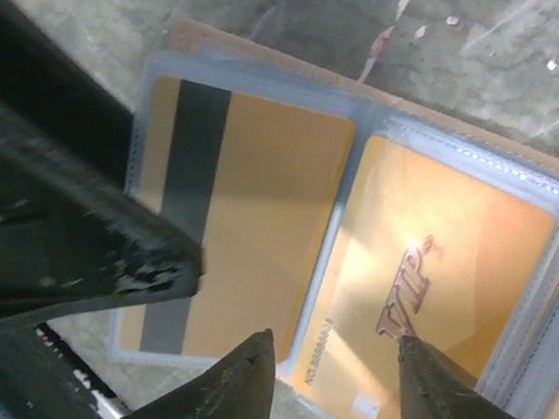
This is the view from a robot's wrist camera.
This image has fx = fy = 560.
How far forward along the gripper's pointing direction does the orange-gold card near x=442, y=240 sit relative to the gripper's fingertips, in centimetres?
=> Close to 1.7 cm.
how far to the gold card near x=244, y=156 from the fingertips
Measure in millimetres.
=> 58 mm, roughly.
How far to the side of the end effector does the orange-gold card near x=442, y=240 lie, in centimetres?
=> Approximately 2.8 cm to the right.
